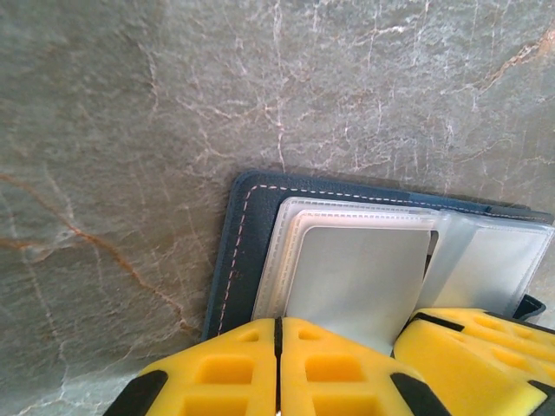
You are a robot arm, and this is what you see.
> Side of the silver-grey card at (364, 278) with respect to the end effector: left or right?
right
> What's the along-axis gap between the gripper tips and the silver-grey card at (364, 278) in cm? Leave out the unit.
1.3
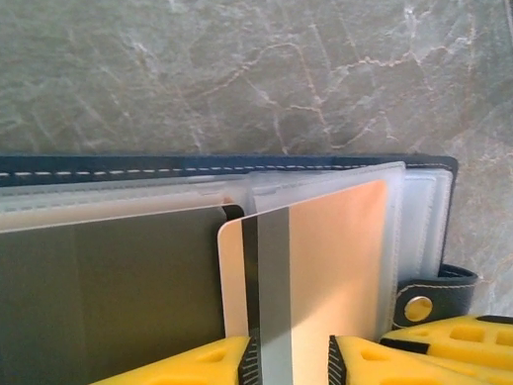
> Side of the dark grey card at (95, 309) with respect to the end effector: left or right?
left
> What's the along-axis gap between the gripper tips and the orange card at (336, 269) in cm? Leave out the unit.
2.0
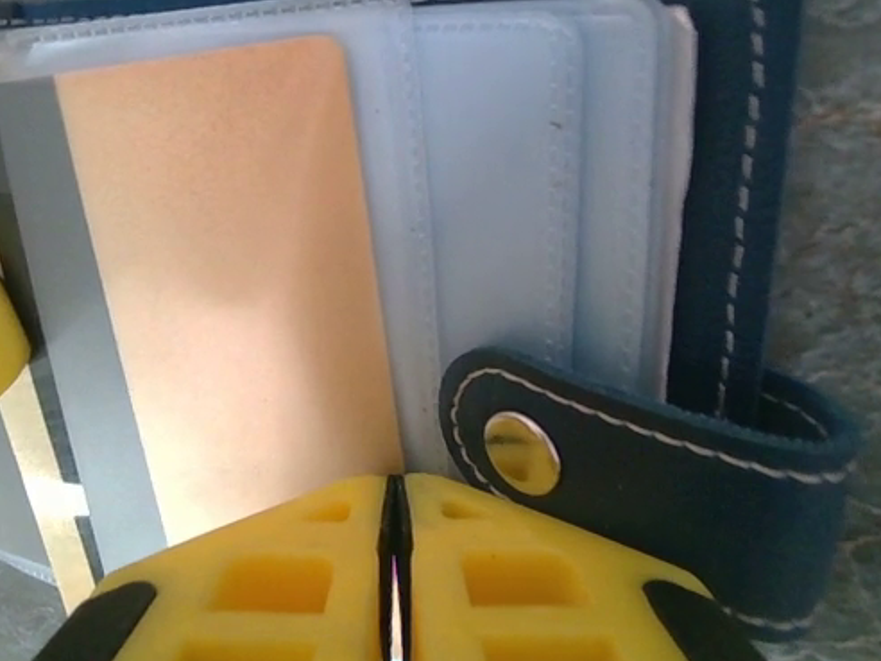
> Side of the orange card at (230, 264) with respect to the end effector: left or right?
left
> What's the along-axis gap between the gripper tips and the orange card at (230, 264) in cm? Leave out the unit.
0.9
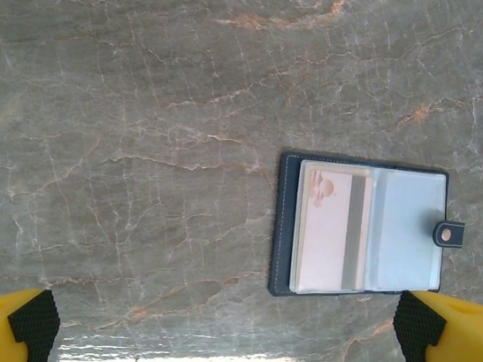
> Side of the pale card at (328, 227) with respect to the end effector: left or right?
right
> What's the along-axis gap between the gripper tips and the pale card at (328, 227) in cm? Leave out the unit.
14.4
